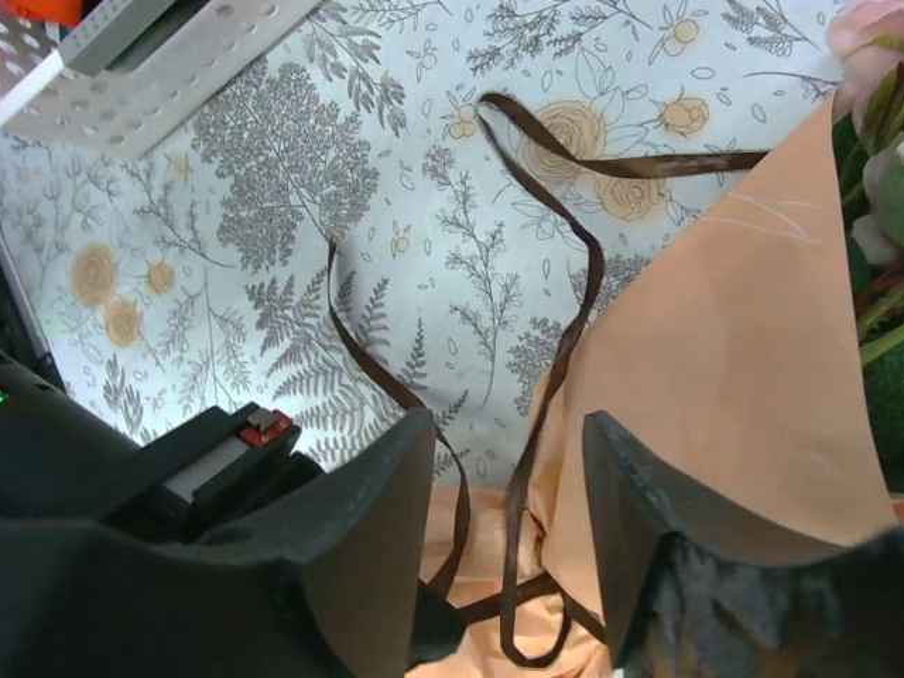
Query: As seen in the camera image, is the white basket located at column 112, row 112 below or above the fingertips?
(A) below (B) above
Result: B
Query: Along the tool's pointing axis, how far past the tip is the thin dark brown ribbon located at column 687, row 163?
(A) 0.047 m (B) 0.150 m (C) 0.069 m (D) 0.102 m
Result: B
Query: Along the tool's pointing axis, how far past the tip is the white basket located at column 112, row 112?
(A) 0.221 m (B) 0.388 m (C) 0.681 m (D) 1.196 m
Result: A
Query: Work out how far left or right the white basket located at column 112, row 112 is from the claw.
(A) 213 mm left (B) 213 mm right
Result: A
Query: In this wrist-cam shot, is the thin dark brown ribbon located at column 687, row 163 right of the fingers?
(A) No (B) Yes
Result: B
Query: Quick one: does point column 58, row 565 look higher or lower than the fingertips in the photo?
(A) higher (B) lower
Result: B
